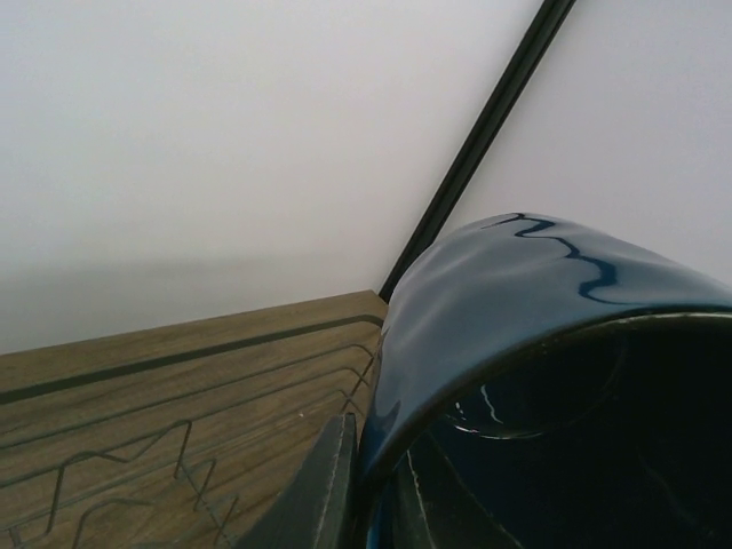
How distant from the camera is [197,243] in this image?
45.8cm

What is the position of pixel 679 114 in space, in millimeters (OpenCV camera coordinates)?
(383, -202, 548)

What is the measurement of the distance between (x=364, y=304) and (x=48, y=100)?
51.3 centimetres

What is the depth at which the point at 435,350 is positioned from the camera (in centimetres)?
8.1

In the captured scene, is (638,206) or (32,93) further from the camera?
(638,206)

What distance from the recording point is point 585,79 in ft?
1.995

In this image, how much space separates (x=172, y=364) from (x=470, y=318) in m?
0.442

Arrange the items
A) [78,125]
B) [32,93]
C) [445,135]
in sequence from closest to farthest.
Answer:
[32,93]
[78,125]
[445,135]

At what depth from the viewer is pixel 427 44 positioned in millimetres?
504

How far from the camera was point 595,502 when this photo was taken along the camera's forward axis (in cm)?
13.6

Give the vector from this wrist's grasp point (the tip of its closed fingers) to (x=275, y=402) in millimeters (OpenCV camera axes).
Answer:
(-102, 97, 382)

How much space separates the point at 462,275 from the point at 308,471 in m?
0.054

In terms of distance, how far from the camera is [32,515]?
0.298 metres

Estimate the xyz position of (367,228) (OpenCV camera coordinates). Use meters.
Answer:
(-0.004, -0.073, 0.658)

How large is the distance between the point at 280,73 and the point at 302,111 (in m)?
0.048

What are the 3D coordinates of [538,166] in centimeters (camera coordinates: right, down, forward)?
(24.7, -16.5, 65.8)

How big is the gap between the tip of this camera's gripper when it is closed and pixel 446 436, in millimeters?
63

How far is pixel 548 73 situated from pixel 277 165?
42.7 cm

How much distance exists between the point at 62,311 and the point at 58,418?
96mm

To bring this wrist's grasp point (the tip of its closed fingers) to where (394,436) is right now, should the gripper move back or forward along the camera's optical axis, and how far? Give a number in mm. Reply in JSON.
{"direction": "back", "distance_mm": 24}

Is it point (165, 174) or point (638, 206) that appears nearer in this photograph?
point (165, 174)

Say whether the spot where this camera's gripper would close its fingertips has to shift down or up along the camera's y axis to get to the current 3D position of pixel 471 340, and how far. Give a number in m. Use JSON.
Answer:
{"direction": "up", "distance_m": 0.024}

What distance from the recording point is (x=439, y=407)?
0.070 metres

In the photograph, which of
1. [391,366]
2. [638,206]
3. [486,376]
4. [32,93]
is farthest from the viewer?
[638,206]

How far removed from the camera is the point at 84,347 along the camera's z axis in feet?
1.399

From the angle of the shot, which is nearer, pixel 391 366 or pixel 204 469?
pixel 391 366

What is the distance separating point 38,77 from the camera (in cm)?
28.3
